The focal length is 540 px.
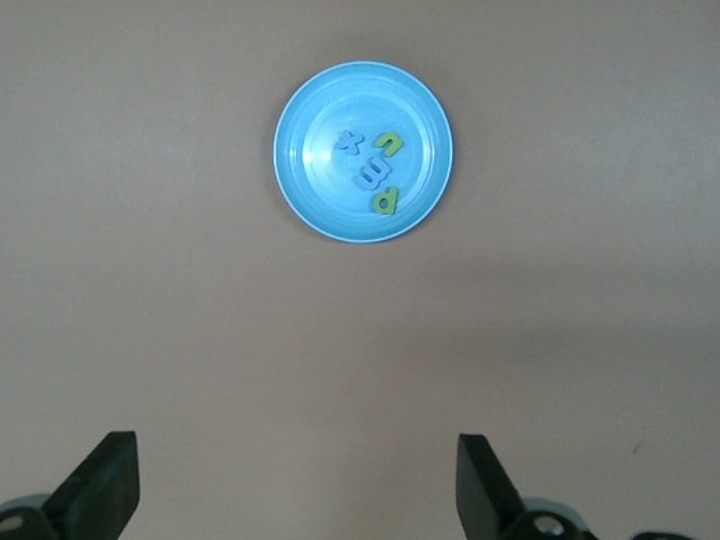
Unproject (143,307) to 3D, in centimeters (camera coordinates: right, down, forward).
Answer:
(-26.5, 4.6, 64.5)

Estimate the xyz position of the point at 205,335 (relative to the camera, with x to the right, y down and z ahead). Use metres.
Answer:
(-0.188, 0.080, 0.651)

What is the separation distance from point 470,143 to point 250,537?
0.560m

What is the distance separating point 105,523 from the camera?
0.423 feet

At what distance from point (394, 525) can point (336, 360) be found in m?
0.225

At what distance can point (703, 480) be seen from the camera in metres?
0.684

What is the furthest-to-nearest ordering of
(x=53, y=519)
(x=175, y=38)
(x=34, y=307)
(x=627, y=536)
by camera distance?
(x=627, y=536) → (x=34, y=307) → (x=175, y=38) → (x=53, y=519)

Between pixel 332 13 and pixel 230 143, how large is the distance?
0.614 ft

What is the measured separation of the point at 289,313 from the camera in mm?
649

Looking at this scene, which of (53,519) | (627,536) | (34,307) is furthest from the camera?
(627,536)

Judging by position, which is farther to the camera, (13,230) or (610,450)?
(610,450)

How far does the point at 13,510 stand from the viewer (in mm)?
105

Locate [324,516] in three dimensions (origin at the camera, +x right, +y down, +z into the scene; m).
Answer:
(-0.046, 0.312, 0.685)

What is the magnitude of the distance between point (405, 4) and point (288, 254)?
314 millimetres

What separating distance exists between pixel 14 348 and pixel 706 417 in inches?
33.56

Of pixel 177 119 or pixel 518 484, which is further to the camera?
pixel 518 484

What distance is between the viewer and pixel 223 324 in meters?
0.649

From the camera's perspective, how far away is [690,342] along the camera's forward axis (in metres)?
0.661

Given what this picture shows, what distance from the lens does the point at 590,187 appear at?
24.98 inches

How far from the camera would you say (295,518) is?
684 millimetres

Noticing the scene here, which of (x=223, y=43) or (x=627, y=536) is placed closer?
(x=223, y=43)

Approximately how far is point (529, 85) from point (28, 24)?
0.583 metres

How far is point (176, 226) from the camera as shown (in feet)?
2.077
